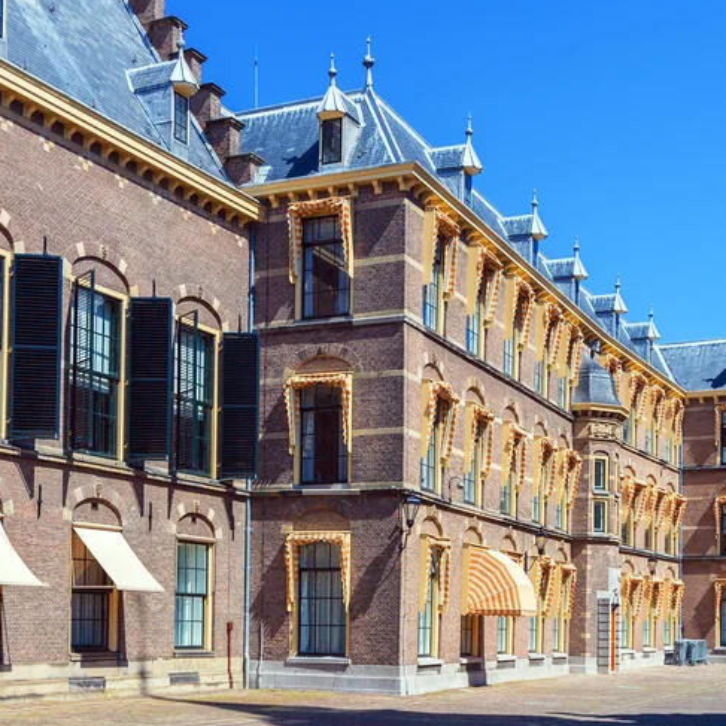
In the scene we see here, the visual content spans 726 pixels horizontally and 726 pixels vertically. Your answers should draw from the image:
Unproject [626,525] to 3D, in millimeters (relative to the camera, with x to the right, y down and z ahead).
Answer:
(10158, 6256, 51416)

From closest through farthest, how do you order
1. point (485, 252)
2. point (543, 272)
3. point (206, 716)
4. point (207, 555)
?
point (206, 716) → point (207, 555) → point (485, 252) → point (543, 272)

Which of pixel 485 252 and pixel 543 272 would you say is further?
pixel 543 272

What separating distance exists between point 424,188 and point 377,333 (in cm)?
351

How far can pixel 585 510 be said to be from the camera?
4505cm

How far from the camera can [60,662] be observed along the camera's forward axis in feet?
78.4

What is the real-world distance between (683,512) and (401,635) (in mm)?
33898

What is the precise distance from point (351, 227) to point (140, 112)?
17.5 ft

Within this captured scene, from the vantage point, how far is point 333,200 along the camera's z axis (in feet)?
101

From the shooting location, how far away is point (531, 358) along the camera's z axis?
39986 millimetres

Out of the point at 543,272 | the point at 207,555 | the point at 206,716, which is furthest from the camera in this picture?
the point at 543,272

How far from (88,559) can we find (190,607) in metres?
4.04

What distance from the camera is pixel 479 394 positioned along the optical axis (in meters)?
35.3

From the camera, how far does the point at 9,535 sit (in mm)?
22886

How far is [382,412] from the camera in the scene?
30.1m

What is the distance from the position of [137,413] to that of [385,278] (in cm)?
708

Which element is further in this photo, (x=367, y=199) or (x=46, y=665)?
(x=367, y=199)

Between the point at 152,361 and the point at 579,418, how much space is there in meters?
21.8

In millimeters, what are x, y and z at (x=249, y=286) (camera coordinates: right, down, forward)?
(-2657, -1784, 31466)

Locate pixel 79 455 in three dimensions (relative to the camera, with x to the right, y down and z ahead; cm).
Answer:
(-522, 170, 2478)

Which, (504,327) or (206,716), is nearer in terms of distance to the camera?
(206,716)

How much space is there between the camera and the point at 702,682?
40.6 m

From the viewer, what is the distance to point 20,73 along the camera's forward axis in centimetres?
2334
